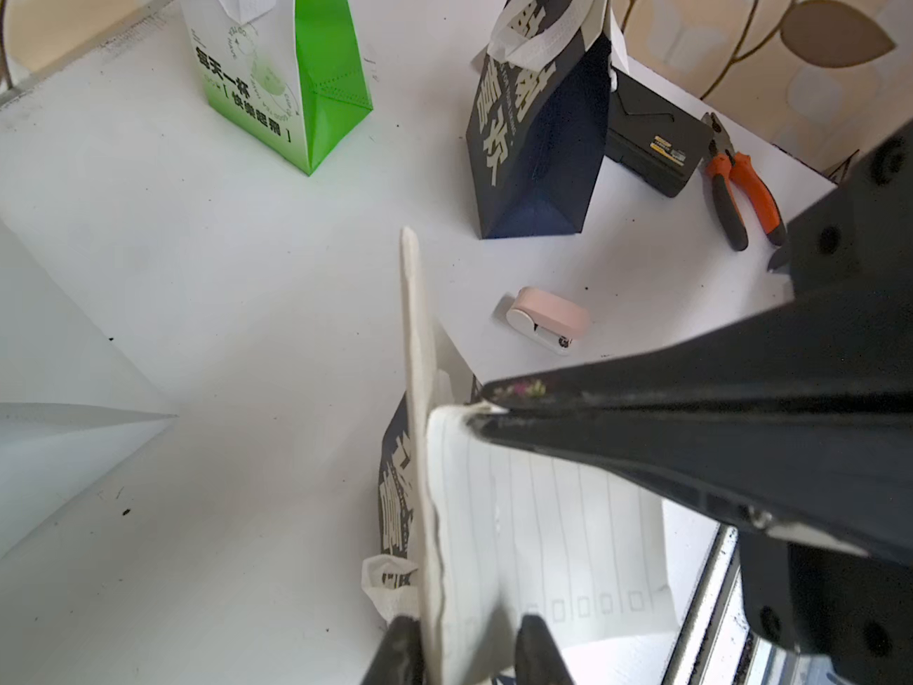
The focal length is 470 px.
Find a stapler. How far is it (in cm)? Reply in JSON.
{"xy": [547, 316], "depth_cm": 38.1}
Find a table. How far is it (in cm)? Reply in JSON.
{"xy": [236, 281], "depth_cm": 38.7}
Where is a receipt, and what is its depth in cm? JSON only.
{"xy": [558, 537], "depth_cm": 13.3}
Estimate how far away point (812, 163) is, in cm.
60.3
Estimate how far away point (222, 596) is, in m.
0.307
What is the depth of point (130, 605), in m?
0.299
